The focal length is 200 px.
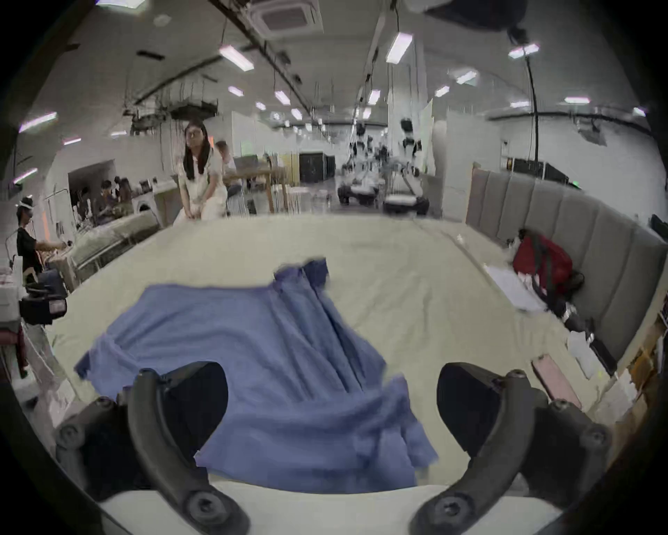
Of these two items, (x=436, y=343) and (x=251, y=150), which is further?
(x=251, y=150)

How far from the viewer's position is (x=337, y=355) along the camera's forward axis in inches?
10.50

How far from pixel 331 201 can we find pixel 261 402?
4.03 metres

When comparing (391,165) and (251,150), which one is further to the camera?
(251,150)

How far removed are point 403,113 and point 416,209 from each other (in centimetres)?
395.6

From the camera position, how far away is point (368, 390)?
0.727ft

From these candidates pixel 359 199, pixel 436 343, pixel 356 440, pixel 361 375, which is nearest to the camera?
pixel 356 440

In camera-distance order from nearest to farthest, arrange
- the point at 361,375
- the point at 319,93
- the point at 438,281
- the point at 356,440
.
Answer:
the point at 356,440 < the point at 361,375 < the point at 438,281 < the point at 319,93

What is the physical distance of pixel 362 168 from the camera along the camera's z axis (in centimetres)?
347.4

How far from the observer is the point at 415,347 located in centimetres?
30.7

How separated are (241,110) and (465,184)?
8.02m

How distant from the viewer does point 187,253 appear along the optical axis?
64.8cm

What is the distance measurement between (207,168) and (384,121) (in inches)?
286.53

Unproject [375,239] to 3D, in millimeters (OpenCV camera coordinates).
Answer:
(160, -110, 748)

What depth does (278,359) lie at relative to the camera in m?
0.28

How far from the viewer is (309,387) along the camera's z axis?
232 millimetres

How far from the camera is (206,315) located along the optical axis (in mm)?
354

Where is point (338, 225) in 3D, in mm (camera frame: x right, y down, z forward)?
(18, -194, 901)

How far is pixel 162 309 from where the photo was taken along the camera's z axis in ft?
1.15

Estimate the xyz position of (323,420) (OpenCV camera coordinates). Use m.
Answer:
(-0.013, 0.179, 0.187)

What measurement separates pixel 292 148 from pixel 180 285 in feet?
26.11

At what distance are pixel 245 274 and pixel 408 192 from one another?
3.11m

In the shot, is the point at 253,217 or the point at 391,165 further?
the point at 391,165
